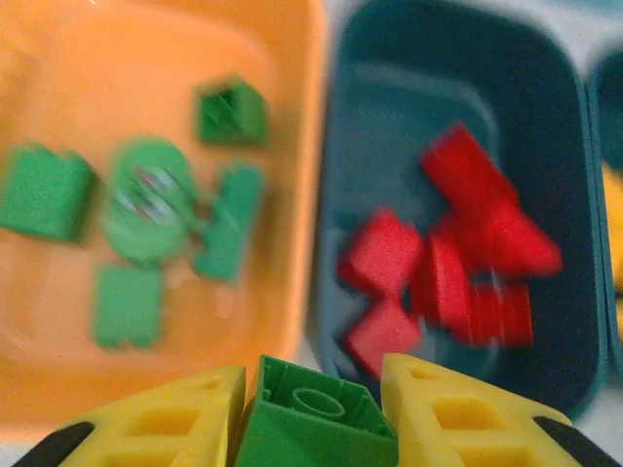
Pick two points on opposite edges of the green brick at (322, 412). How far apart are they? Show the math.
True size ≈ 2.3 cm
Opposite edges: (250, 412), (381, 412)
Size in pixels = 381 − 250 = 131 px
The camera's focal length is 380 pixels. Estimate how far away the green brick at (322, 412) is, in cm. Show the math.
Distance = focal length × true size ÷ size in pixels = 380 × 2.3 ÷ 131 = 6.7 cm
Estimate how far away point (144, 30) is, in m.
0.231
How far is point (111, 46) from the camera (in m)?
0.225
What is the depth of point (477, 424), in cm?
6.2
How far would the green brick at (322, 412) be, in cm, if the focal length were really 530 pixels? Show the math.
Distance = focal length × true size ÷ size in pixels = 530 × 2.3 ÷ 131 = 9.3 cm
